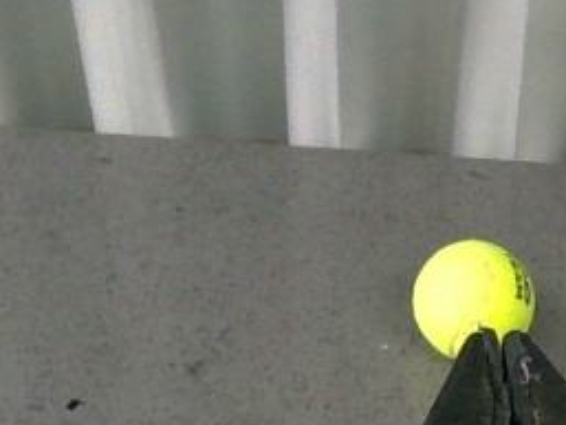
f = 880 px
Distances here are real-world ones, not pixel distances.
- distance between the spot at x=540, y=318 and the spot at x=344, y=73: 23.5 cm
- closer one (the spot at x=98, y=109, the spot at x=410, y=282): The spot at x=410, y=282
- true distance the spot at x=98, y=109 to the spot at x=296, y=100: 16.0 cm
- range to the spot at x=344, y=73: 64.4 cm
